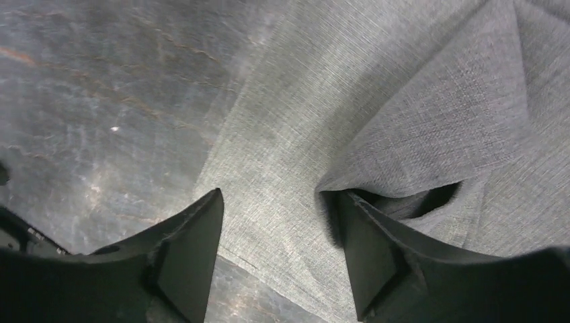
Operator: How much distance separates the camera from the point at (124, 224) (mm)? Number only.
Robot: 259
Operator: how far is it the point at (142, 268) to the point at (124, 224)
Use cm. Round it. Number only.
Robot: 23
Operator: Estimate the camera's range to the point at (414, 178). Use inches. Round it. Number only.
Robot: 5
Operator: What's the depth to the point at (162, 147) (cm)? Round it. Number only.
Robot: 22
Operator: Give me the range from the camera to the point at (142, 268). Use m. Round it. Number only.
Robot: 0.06
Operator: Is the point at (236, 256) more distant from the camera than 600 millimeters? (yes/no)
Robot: no
